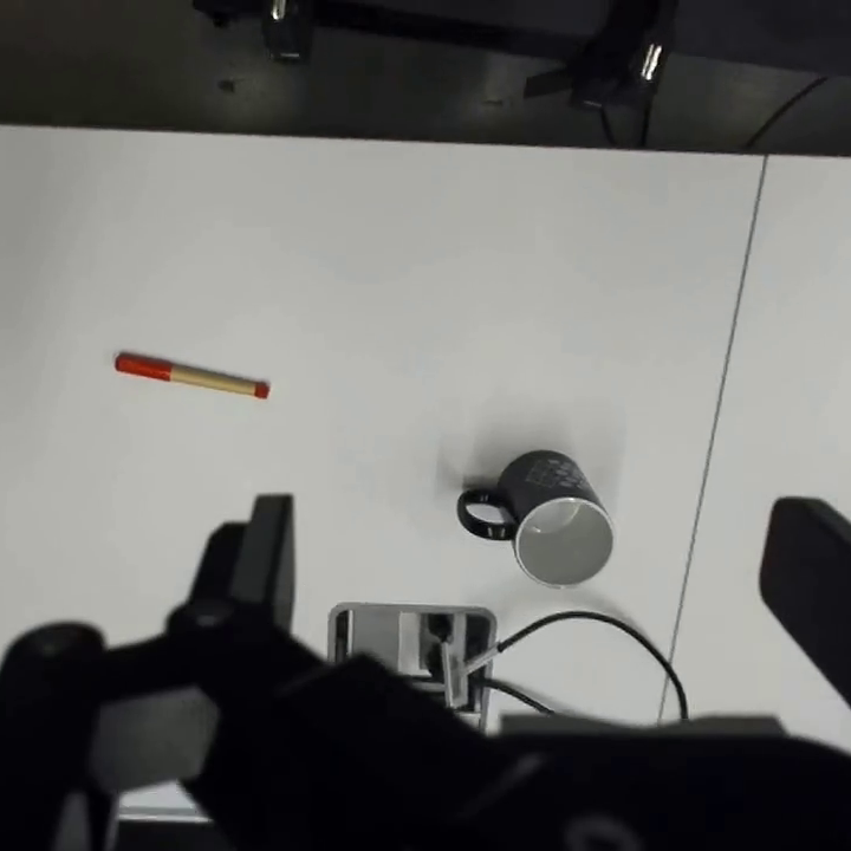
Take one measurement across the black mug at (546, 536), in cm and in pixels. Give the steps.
True span ≈ 11.6 cm
Opposite edges: (504, 470), (576, 583)
Apparent span = √((576 − 504)² + (583 − 470)²) = 134 px
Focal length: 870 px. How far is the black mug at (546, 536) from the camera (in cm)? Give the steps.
Distance from the camera = focal length × true span / apparent span = 870 × 11.6 / 134 = 75.3 cm
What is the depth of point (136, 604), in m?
0.834
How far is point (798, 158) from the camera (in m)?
0.681
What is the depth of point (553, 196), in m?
0.704
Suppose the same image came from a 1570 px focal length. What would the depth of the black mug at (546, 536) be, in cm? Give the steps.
Distance from the camera = focal length × true span / apparent span = 1570 × 11.6 / 134 = 135.9 cm
